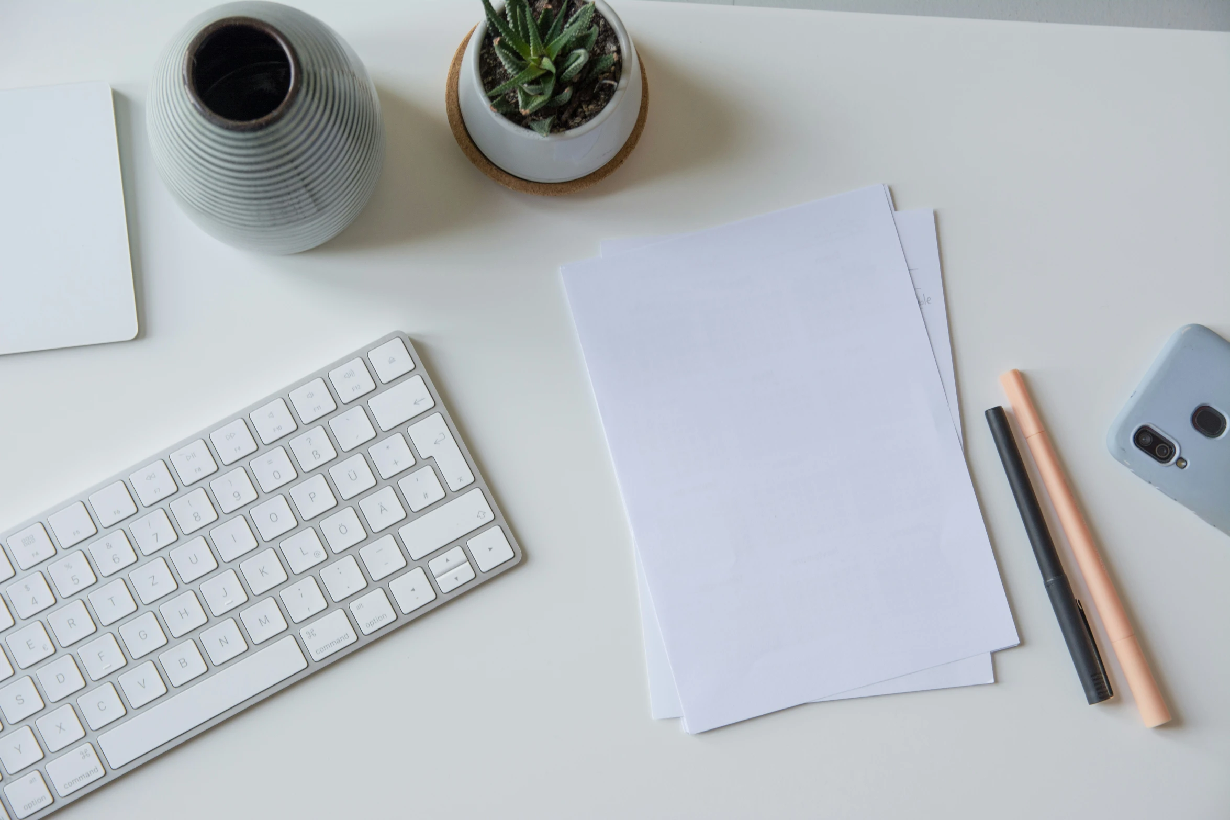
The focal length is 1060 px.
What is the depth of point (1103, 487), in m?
0.480
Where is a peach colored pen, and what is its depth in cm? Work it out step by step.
Position in the image: (1086, 554)
Edges: (1007, 373), (1160, 724)
Apparent span = sqrt((1160 - 1007)**2 + (724 - 373)**2) = 383 px
Real span ~ 16.9 cm
Depth = focal length * real span / apparent span = 1060 * 16.9 / 383 = 46.8 cm
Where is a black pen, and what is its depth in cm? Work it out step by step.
Position in the image: (1051, 567)
Edges: (992, 410), (1100, 702)
Apparent span = sqrt((1100 - 992)**2 + (702 - 410)**2) = 311 px
Real span ~ 13.6 cm
Depth = focal length * real span / apparent span = 1060 * 13.6 / 311 = 46.4 cm
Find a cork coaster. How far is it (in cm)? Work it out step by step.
Position in the image: (508, 176)
Edges: (449, 122), (626, 156)
Apparent span = sqrt((626 - 449)**2 + (156 - 122)**2) = 180 px
Real span ~ 7.8 cm
Depth = focal length * real span / apparent span = 1060 * 7.8 / 180 = 45.9 cm
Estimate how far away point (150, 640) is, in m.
0.436
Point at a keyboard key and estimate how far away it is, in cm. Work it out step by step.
Position in the image: (202, 703)
Edges: (103, 755), (300, 652)
Apparent span = sqrt((300 - 103)**2 + (755 - 652)**2) = 222 px
Real span ~ 9.2 cm
Depth = focal length * real span / apparent span = 1060 * 9.2 / 222 = 43.9 cm
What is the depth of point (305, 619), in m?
0.441
